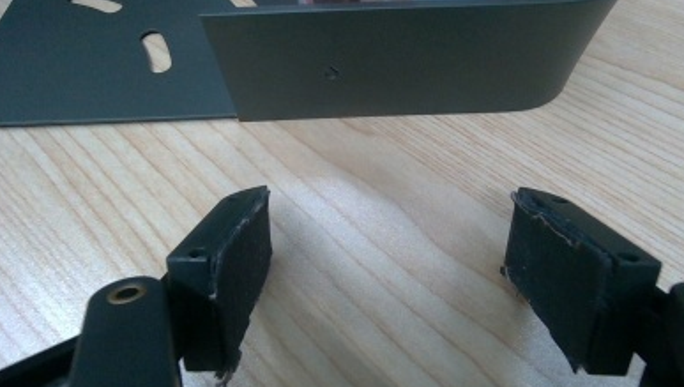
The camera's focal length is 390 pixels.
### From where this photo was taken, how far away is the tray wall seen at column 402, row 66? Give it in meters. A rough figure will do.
0.11 meters

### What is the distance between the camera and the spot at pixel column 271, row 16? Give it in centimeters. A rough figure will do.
10 centimeters

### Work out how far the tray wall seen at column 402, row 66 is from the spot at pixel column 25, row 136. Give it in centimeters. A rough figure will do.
13 centimeters

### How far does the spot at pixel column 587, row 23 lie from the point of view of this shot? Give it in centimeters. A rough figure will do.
11 centimeters

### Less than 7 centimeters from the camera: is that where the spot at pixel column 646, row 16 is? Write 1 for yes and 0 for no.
0

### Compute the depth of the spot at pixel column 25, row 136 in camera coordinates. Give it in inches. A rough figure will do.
5 inches

